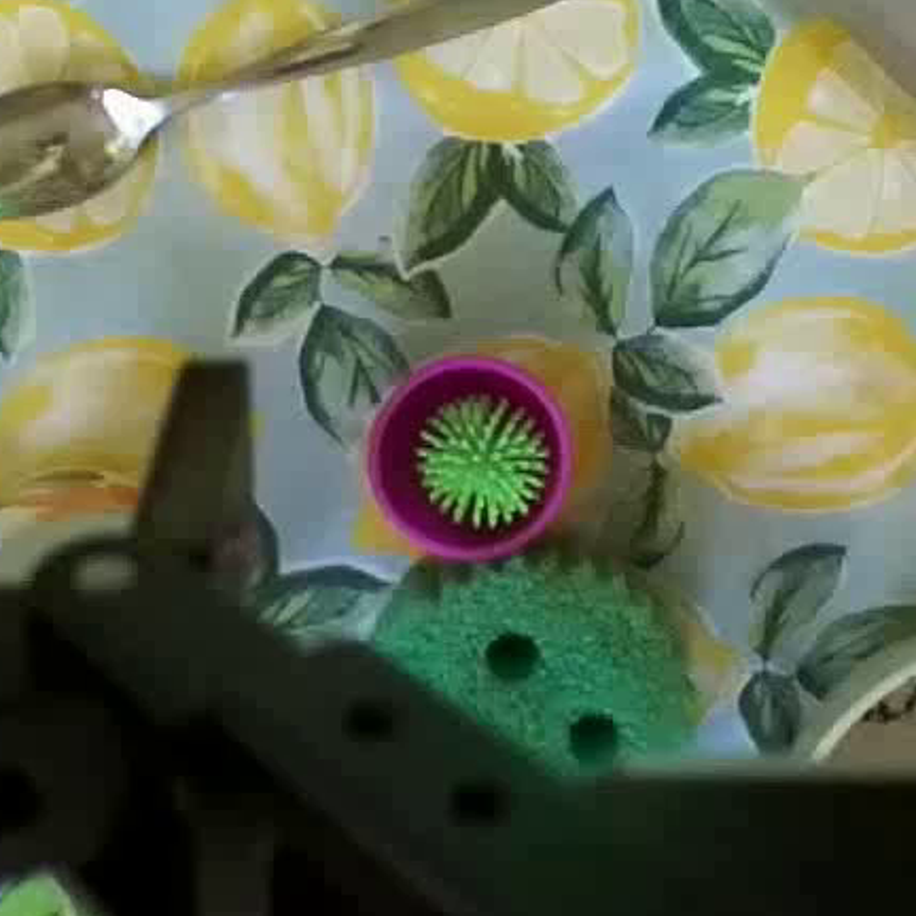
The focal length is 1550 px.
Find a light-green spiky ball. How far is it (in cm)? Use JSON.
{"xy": [484, 461], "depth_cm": 46.0}
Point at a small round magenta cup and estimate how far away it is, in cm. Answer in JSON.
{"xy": [393, 461], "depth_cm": 46.2}
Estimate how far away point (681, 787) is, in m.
0.097
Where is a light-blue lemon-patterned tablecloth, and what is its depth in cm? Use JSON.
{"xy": [164, 287], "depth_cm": 48.7}
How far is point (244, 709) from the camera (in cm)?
9.2
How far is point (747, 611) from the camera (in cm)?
49.2
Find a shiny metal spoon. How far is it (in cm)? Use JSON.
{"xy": [300, 58], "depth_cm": 47.8}
